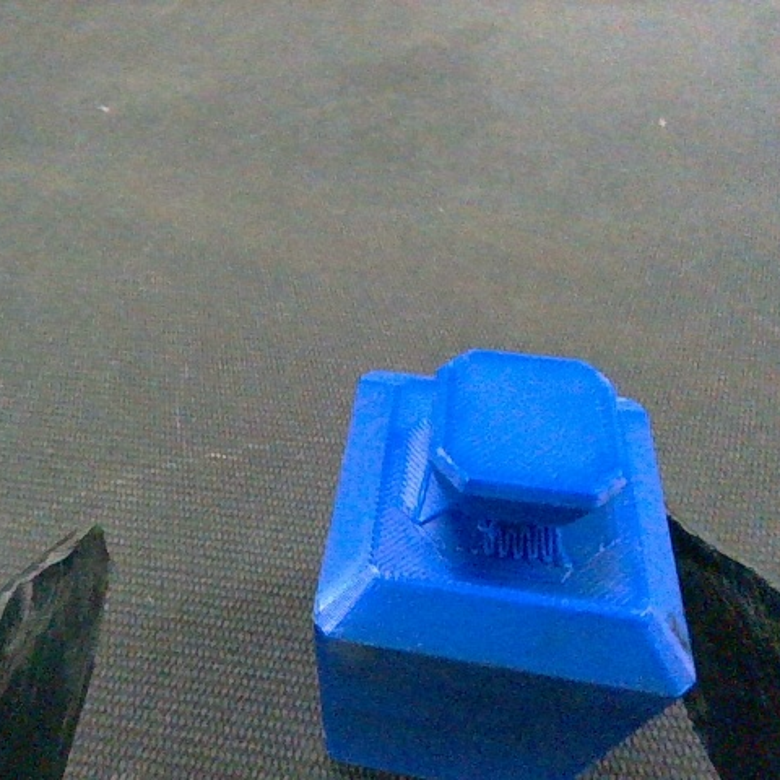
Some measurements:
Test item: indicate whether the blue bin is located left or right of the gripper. Right.
